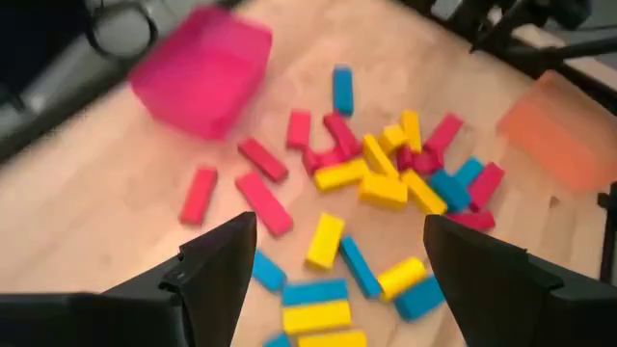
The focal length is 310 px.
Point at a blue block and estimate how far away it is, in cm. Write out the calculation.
Pixel: (350, 252)
Endpoints: (342, 239), (375, 297)
Span in pixels = √((375 - 342)² + (297 - 239)²) = 67 px
Real span ≈ 7.5 cm
Distance = focal length · real span / span in pixels = 310 · 7.5 / 67 = 34.7 cm
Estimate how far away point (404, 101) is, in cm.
53.5
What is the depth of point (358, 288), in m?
0.381
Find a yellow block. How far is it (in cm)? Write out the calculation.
Pixel: (307, 318)
Endpoints: (282, 321), (350, 312)
Span in pixels = √((350 - 282)² + (321 - 312)²) = 69 px
Real span ≈ 7.7 cm
Distance = focal length · real span / span in pixels = 310 · 7.7 / 69 = 34.6 cm
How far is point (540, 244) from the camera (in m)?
0.455
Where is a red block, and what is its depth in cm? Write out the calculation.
Pixel: (252, 148)
Endpoints: (242, 141), (283, 178)
Span in pixels = √((283 - 242)² + (178 - 141)²) = 55 px
Real span ≈ 7.6 cm
Distance = focal length · real span / span in pixels = 310 · 7.6 / 55 = 42.8 cm
